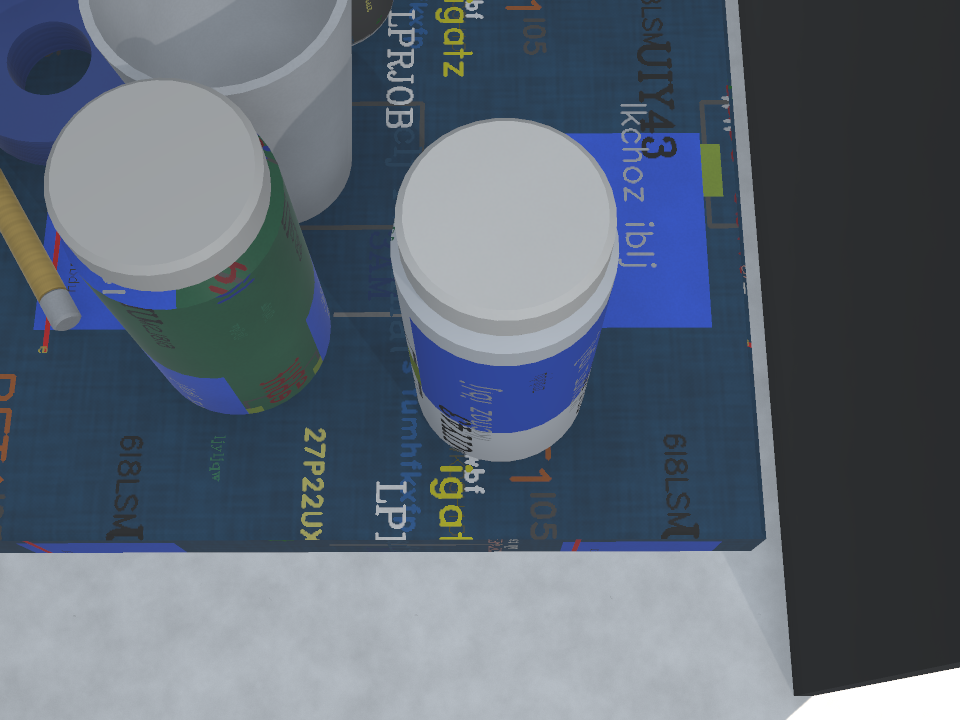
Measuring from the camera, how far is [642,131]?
1.532ft

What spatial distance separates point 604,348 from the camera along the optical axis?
43.9cm

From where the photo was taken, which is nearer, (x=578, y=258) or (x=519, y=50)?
(x=578, y=258)

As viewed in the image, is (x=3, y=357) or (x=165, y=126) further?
(x=3, y=357)

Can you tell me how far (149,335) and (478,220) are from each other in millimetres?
113

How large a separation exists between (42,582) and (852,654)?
845mm

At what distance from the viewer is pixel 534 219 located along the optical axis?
298 mm

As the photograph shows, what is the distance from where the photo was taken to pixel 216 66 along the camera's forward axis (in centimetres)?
44.1

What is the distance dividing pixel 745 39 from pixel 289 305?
1.255 meters

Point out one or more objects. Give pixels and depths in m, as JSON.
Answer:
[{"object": "cup", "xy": [243, 52], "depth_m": 0.442}]

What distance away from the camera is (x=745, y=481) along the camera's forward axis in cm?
42.4

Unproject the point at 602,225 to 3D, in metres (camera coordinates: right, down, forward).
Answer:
(0.030, -0.033, 0.297)

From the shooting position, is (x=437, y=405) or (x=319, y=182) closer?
(x=437, y=405)

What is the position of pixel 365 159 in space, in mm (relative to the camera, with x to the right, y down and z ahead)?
(-44, -77, 464)

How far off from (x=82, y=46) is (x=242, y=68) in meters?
0.075

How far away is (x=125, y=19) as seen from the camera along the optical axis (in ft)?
1.253

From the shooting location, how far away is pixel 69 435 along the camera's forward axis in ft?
1.412

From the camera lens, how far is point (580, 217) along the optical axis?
0.978 feet
